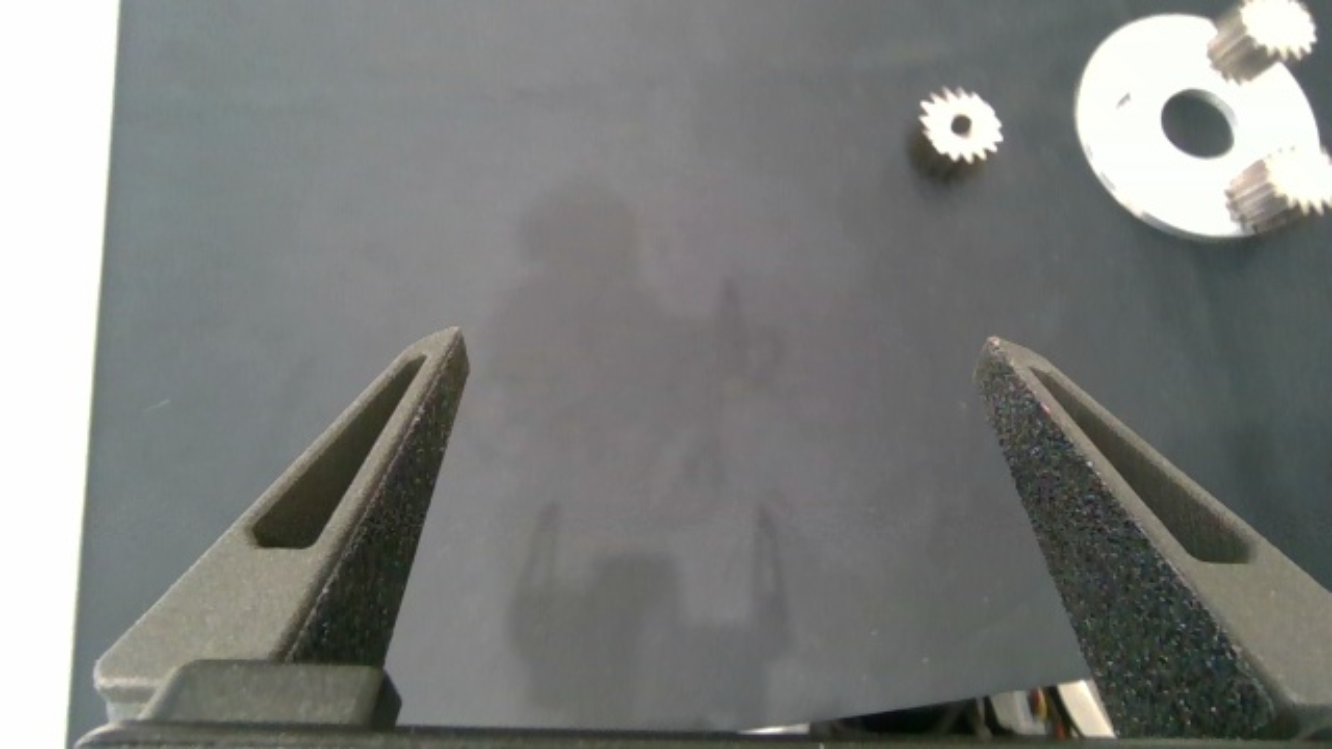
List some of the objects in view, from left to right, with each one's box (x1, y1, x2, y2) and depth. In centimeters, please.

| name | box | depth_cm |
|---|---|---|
| small metal gear | [912, 89, 1003, 179] | 37.1 |
| small metal gear | [1226, 148, 1332, 233] | 35.3 |

